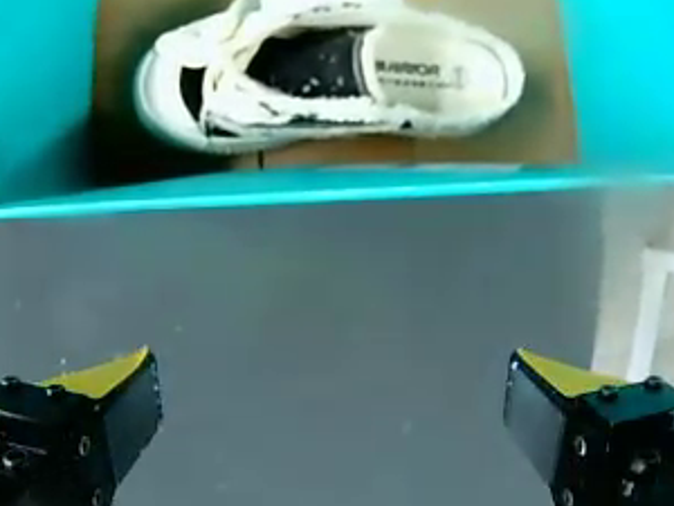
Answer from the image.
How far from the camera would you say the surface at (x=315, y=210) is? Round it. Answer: 35 cm
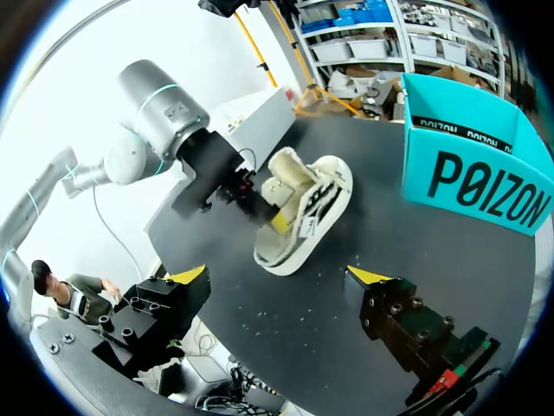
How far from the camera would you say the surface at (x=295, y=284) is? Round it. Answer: 29 cm
